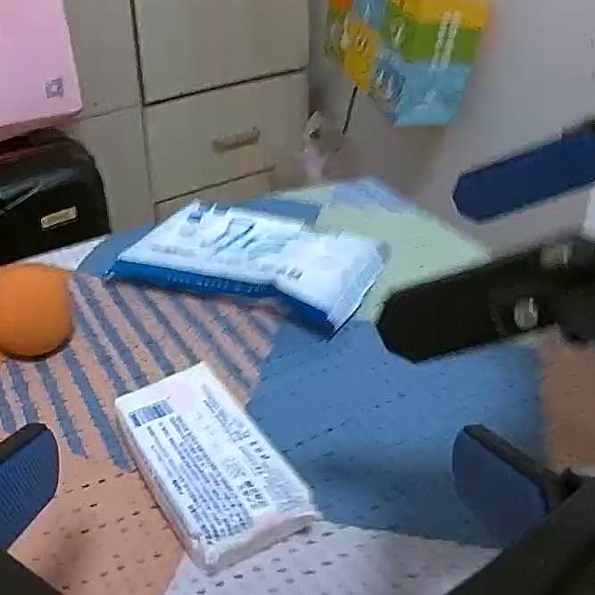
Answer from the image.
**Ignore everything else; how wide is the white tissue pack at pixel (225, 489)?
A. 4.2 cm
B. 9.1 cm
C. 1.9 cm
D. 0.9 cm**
A. 4.2 cm

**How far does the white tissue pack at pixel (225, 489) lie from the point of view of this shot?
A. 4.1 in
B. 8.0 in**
B. 8.0 in

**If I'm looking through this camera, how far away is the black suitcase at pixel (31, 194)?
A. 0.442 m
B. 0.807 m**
B. 0.807 m

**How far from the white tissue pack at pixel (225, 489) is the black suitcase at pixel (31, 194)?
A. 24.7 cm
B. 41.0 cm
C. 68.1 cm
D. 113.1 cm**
C. 68.1 cm

